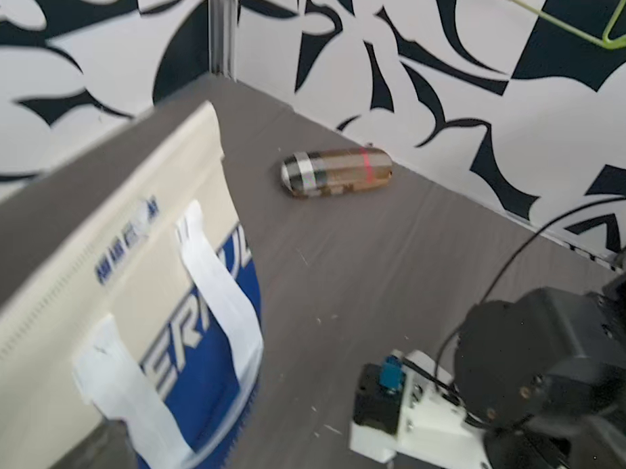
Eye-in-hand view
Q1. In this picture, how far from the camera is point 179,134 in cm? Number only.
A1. 23.1

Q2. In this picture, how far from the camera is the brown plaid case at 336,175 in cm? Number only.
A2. 60.1

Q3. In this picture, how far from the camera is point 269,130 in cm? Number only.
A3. 70.3

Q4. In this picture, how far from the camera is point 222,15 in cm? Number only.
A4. 73.0

